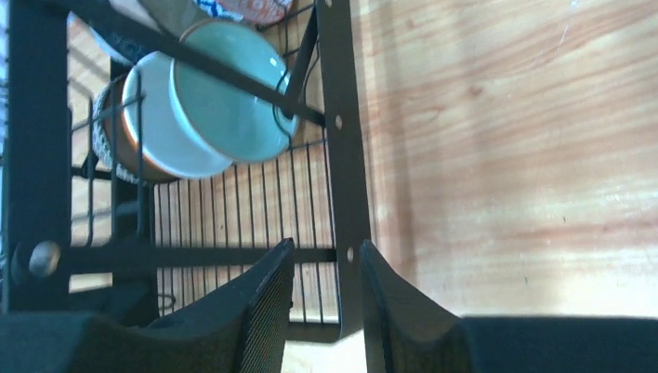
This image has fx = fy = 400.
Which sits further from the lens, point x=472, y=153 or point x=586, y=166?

Point x=472, y=153

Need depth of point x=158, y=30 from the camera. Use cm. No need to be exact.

18 cm

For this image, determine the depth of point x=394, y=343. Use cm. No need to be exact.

6 cm

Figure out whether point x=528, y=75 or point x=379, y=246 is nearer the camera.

Point x=528, y=75

